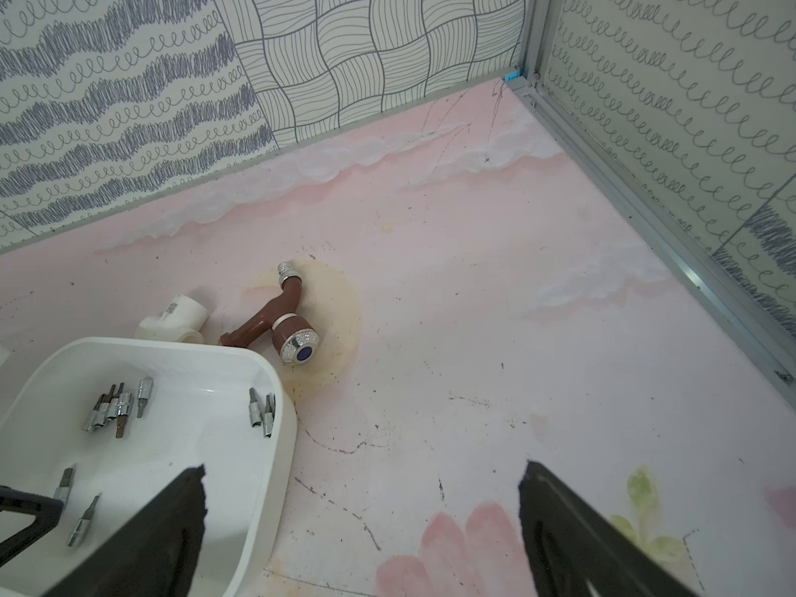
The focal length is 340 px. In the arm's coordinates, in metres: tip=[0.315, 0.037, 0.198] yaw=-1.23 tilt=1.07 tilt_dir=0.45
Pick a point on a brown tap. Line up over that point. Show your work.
Brown tap: at (284, 327)
Going straight down, the gripper lands at: (409, 515)
Error right in the image ≈ -0.098 m
Error up in the image ≈ 0.132 m
Image right, in the arm's axes = (cos(yaw), sin(yaw)) = (cos(-1.23), sin(-1.23)) = (0.334, -0.942)
Image up, in the arm's axes = (-sin(yaw), cos(yaw)) = (0.942, 0.334)
Move = error right * image right + error up * image up = -0.098 * (0.334, -0.942) + 0.132 * (0.942, 0.334) = (0.092, 0.136) m
Goal = tip + move = (0.315, 0.037) + (0.092, 0.136) = (0.407, 0.173) m
Distance to move = sqrt(0.092^2 + 0.136^2) = 0.164 m
Lined up before moving (within 0.02 m)? 0.164 >= 0.02, so no
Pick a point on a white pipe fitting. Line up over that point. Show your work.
White pipe fitting: at (174, 319)
Going straight down, the gripper lands at: (409, 515)
Error right in the image ≈ -0.216 m
Error up in the image ≈ 0.152 m
Image right, in the arm's axes = (cos(yaw), sin(yaw)) = (cos(-1.23), sin(-1.23)) = (0.334, -0.942)
Image up, in the arm's axes = (-sin(yaw), cos(yaw)) = (0.942, 0.334)
Move = error right * image right + error up * image up = -0.216 * (0.334, -0.942) + 0.152 * (0.942, 0.334) = (0.071, 0.254) m
Goal = tip + move = (0.315, 0.037) + (0.071, 0.254) = (0.386, 0.291) m
Distance to move = sqrt(0.071^2 + 0.254^2) = 0.264 m
Lined up before moving (within 0.02 m)? 0.264 >= 0.02, so no
